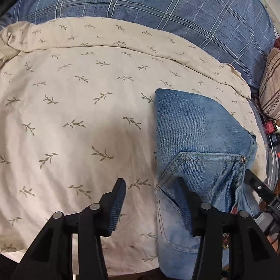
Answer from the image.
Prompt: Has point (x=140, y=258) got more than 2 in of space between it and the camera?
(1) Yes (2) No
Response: (1) Yes

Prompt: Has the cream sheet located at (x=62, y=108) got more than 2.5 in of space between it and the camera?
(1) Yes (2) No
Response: (1) Yes

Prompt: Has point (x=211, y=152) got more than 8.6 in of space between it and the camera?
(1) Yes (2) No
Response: (2) No

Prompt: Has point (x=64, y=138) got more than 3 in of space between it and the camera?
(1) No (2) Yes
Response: (2) Yes

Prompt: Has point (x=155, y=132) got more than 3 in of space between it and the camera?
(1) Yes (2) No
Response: (1) Yes

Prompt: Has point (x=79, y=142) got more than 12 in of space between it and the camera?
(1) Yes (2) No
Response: (2) No

